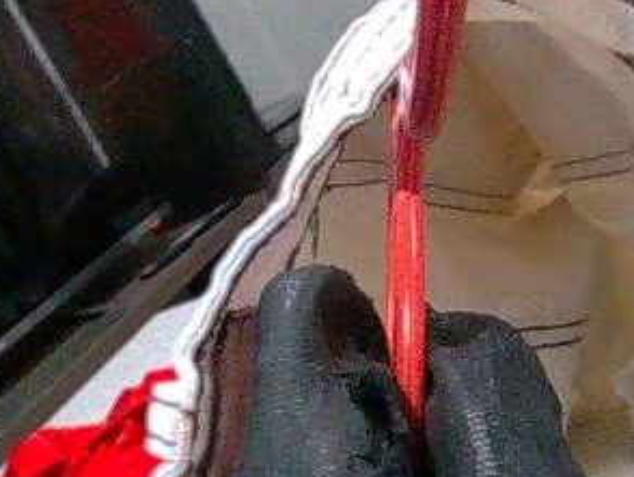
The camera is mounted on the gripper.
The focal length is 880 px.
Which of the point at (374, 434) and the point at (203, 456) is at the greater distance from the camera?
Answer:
The point at (203, 456).
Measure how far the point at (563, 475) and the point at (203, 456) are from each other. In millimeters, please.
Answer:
Roughly 87 millimeters.
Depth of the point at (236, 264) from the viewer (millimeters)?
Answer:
Roughly 138 millimeters.
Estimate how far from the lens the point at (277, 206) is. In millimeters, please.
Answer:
Roughly 139 millimeters.
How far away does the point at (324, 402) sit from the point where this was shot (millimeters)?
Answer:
Roughly 71 millimeters.
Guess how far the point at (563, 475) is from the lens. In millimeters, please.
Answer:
Roughly 65 millimeters.
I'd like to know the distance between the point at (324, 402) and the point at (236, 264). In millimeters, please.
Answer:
Roughly 69 millimeters.
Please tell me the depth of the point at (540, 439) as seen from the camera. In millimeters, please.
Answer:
Roughly 69 millimeters.
